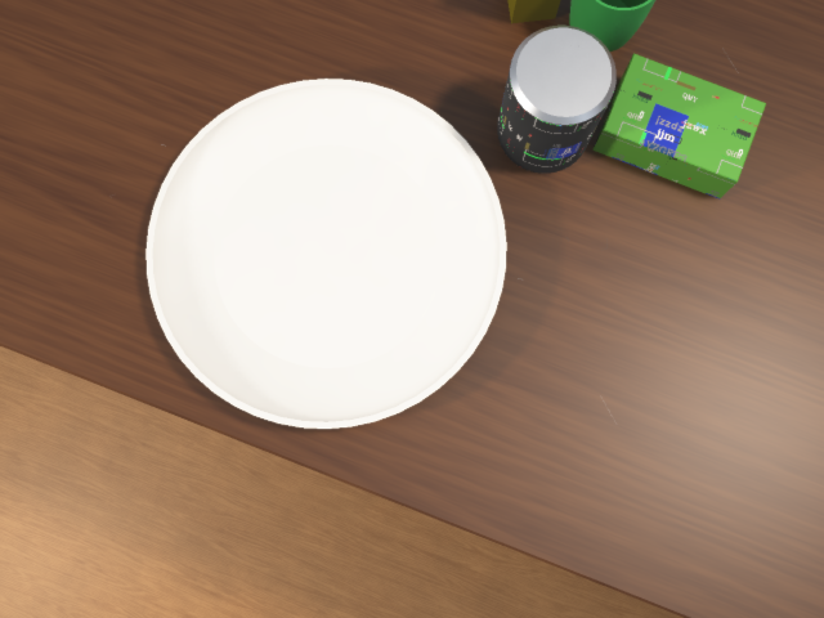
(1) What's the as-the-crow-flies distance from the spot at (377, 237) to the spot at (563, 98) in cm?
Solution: 18.3
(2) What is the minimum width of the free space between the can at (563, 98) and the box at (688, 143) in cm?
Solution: 0.6
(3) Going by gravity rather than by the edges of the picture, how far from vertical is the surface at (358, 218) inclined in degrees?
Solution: 90
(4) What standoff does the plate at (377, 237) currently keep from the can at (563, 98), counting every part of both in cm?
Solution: 2.5
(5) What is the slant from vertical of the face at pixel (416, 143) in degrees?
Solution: 70
